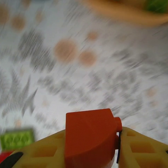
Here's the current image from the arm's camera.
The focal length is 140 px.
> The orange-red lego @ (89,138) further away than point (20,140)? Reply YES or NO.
NO
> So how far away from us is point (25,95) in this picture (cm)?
Looks like 26.4 centimeters.
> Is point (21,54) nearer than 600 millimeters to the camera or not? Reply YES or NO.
YES
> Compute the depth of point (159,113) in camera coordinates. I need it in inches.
It's 8.5 inches away.
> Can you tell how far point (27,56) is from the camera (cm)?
Looks like 25.8 centimeters.
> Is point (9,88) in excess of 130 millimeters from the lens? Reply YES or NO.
YES
